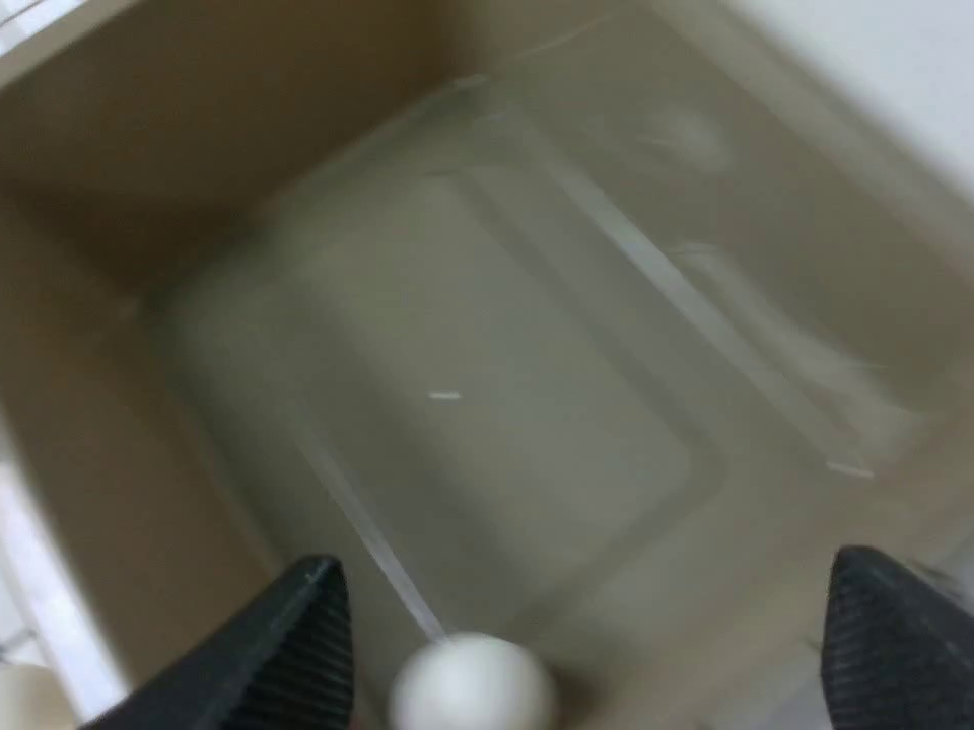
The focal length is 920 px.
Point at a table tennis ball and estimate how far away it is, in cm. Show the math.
Position in the image: (473, 685)
Edges: (396, 681), (551, 681)
Span in the image = 551 − 396 = 155 px
Physical span ≈ 4.7 cm
Depth = focal length × physical span ÷ span in the image = 920 × 4.7 ÷ 155 = 27.9 cm
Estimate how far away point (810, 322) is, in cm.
28.4
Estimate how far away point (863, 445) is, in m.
0.284
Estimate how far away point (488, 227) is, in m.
0.351
